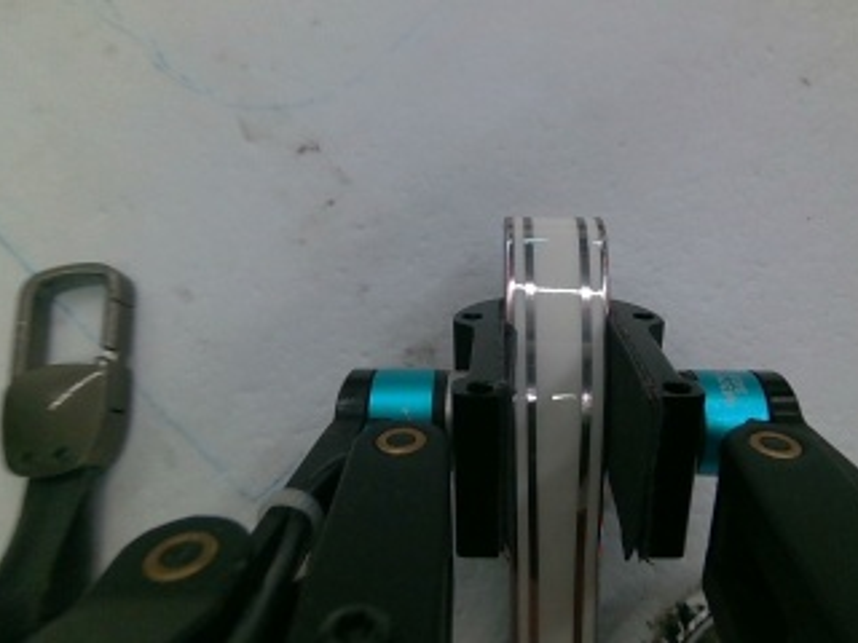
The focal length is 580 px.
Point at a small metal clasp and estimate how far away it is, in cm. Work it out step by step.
Position in the image: (68, 397)
Edges: (13, 368), (128, 371)
Span in pixels = sqrt((128 - 13)**2 + (371 - 368)**2) = 115 px
Actual span ~ 2.2 cm
Depth = focal length * actual span / span in pixels = 580 * 2.2 / 115 = 11.1 cm
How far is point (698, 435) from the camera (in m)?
0.075
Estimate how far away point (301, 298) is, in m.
0.123
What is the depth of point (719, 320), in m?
0.118
